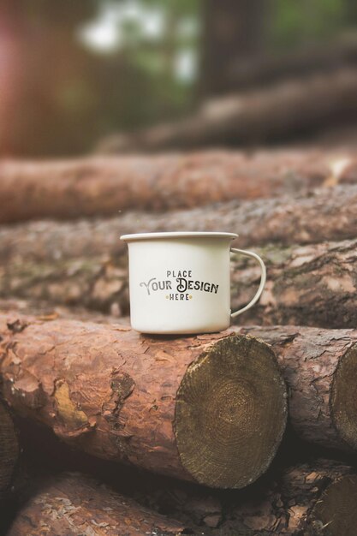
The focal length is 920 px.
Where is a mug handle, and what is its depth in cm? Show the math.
Pixel: (261, 279)
Opposite edges: (249, 308), (252, 253)
Apparent size = √((252 - 249)² + (308 - 253)²) = 55 px
Real size ≈ 4.5 cm
Depth = focal length · real size / apparent size = 920 · 4.5 / 55 = 75.3 cm
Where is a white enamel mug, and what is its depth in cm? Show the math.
Pixel: (182, 282)
Opposite edges: (129, 283), (264, 278)
Apparent size = √((264 - 129)² + (283 - 278)²) = 135 px
Real size ≈ 10.2 cm
Depth = focal length · real size / apparent size = 920 · 10.2 / 135 = 69.5 cm
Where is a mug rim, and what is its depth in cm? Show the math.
Pixel: (177, 235)
Opposite edges: (120, 237), (236, 234)
Apparent size = √((236 - 120)² + (237 - 234)²) = 116 px
Real size ≈ 8.8 cm
Depth = focal length · real size / apparent size = 920 · 8.8 / 116 = 69.8 cm
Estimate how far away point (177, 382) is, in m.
0.659
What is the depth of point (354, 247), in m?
0.820
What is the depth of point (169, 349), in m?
0.688
